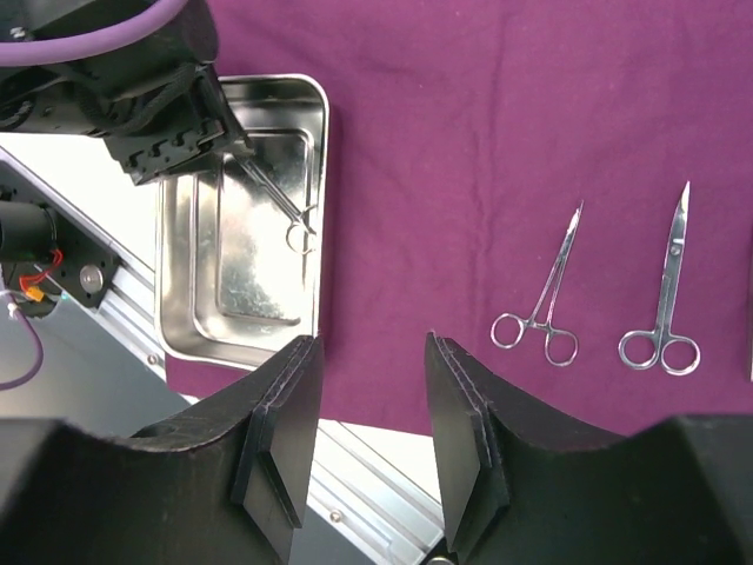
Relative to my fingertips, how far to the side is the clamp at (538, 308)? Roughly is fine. 13 cm to the right
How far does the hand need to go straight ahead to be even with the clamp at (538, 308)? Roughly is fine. 13 cm
